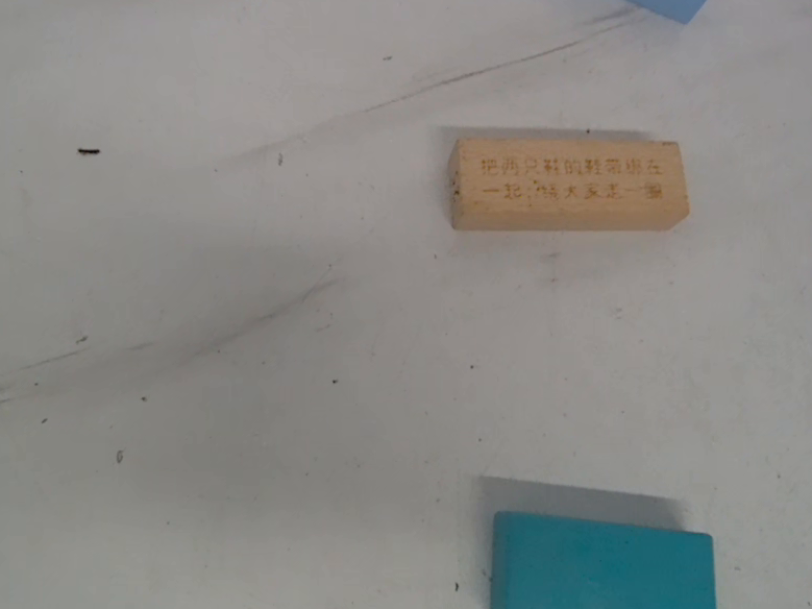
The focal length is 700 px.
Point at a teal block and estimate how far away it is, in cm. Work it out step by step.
Pixel: (604, 585)
Opposite edges: (491, 570), (715, 594)
Size in pixels = sqrt((715 - 491)^2 + (594 - 570)^2) = 225 px
True size: about 6.2 cm
Depth = focal length * true size / size in pixels = 700 * 6.2 / 225 = 19.3 cm
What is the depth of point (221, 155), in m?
0.223
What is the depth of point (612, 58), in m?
0.249
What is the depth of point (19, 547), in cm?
18.8
